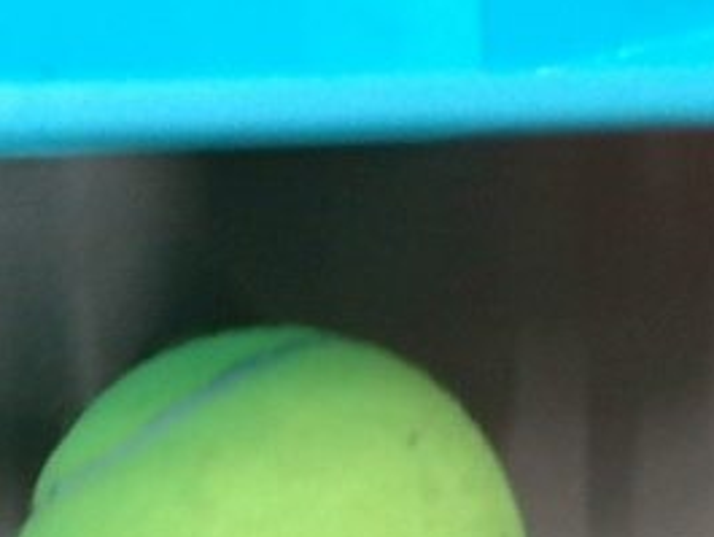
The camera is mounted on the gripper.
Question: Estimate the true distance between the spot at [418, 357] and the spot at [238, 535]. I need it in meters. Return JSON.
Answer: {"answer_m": 0.068}

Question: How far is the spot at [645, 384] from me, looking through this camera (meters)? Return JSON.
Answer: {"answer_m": 0.181}

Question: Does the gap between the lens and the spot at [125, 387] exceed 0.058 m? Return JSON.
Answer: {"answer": true}

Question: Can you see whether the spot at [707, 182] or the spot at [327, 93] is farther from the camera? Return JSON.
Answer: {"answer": "spot at [707, 182]"}

